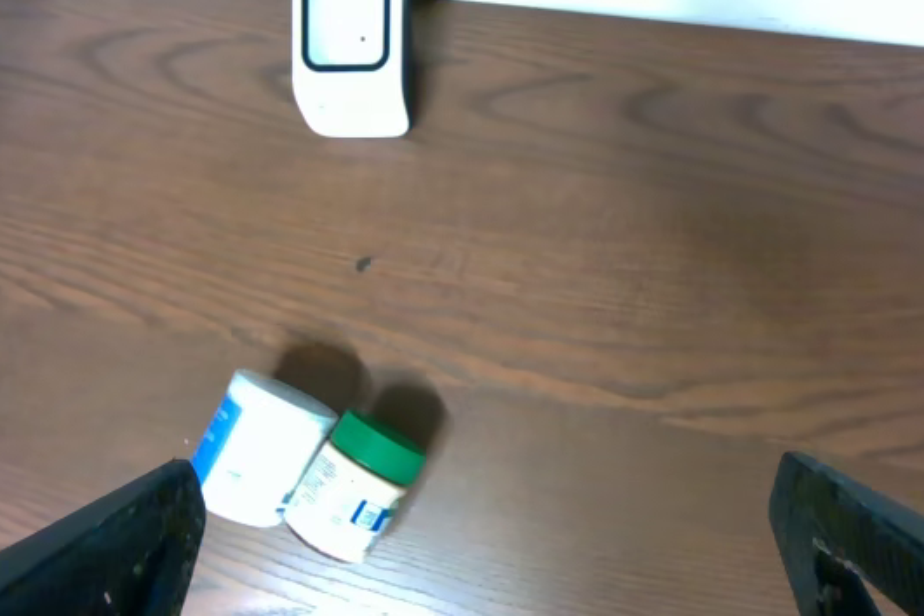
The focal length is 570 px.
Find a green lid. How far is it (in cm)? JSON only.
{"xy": [383, 451], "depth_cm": 38.0}
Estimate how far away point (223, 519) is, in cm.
43.2
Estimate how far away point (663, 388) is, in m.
0.426
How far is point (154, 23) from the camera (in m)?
0.552
